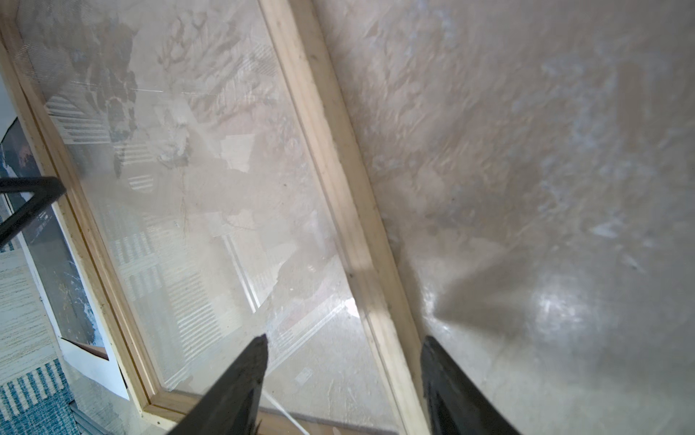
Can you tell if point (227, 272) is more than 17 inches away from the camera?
no

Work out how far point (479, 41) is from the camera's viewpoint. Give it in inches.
Close to 3.1 inches.

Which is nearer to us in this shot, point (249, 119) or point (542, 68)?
It's point (542, 68).

